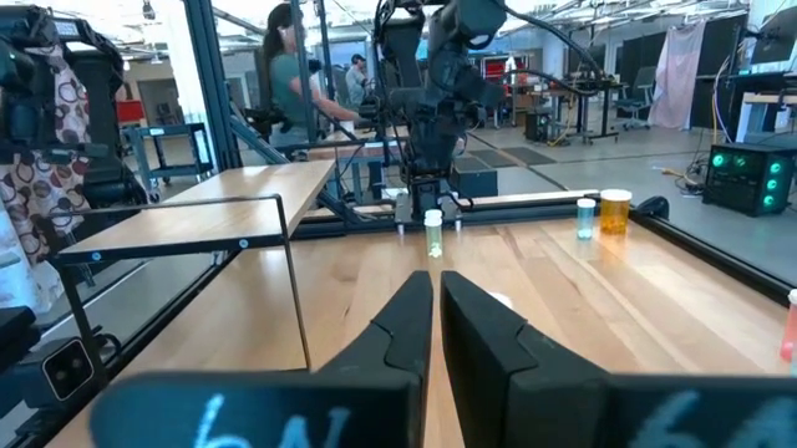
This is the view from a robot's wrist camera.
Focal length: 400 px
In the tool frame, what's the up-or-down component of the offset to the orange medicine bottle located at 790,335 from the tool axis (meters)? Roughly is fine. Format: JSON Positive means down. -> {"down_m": 0.17}
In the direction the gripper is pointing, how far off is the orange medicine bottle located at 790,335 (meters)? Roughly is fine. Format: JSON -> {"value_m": 0.21}
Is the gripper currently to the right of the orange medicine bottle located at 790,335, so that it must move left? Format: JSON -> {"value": false}
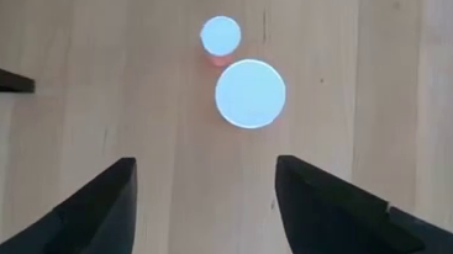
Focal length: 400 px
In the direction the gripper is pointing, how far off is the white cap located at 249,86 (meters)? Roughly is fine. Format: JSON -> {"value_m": 0.16}
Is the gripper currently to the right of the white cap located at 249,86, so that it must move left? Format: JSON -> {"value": false}
